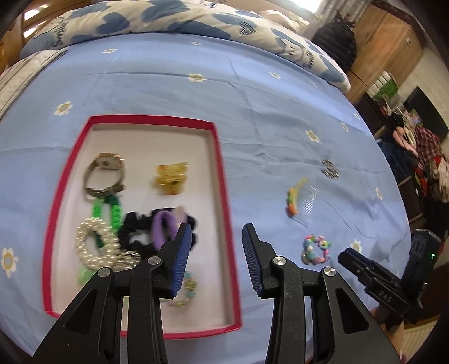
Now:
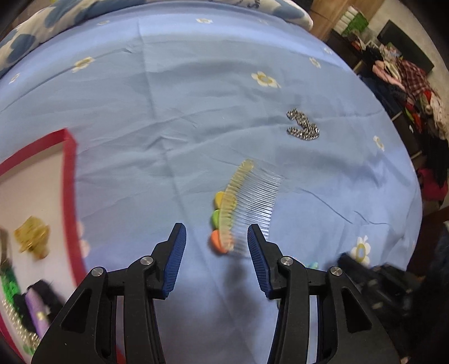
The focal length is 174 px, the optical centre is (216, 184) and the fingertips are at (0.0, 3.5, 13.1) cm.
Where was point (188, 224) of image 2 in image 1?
[277, 198]
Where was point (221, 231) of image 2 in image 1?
[294, 204]
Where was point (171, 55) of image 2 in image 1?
[262, 102]
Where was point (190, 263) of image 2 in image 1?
[278, 218]
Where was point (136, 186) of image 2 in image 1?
[252, 172]
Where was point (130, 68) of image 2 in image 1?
[238, 101]
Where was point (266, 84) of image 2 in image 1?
[313, 140]
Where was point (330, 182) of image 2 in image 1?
[342, 204]
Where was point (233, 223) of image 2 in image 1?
[297, 204]
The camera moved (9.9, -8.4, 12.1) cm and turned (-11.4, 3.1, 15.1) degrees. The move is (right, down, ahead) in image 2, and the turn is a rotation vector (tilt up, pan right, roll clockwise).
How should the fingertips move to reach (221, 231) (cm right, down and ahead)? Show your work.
In image 1: (294, 204)
Lens distortion: small
With the camera's turn undone = (294, 204) rotated by (11.4, -3.1, -15.1) degrees = (282, 150)
Shift in y = 150 - 231 = -81 px
Pixels from centre = 150 - 184 = -34 px
Depth = (focal length * move down - pixels from centre * move ahead) / shift = (174 * (-8.4) - (-34) * 12.1) / (-81) = (-1461.6 - (-411.4)) / (-81) = -1050.2 / (-81) = 13.0 cm
Right of the camera = (x - centre x) * depth / focal length = (221 - 216) * 13.0 / 174 = 0.4 cm
Down from the camera = (y - centre y) * depth / focal length = (231 - 184) * 13.0 / 174 = 3.5 cm
From the fingertips = (right, down, depth) - fingertips = (0.4, 3.5, 13.0) - (0.0, 3.5, 13.1) = (0.4, 0.0, -0.1) cm
If I closed now, would that point be between the fingertips? yes
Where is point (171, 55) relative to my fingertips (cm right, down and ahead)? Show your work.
In image 1: (262, 102)
Lens distortion: too large to triangulate
Depth by eye ~ 21.5 cm
Right of the camera ~ -7.2 cm
Down from the camera ~ -20.8 cm
From the fingertips = (right, down, depth) - fingertips = (-7.2, -20.8, 21.5) - (0.0, 3.5, 13.1) = (-7.2, -24.3, 8.4) cm
If I closed now, would that point be between the fingertips? no
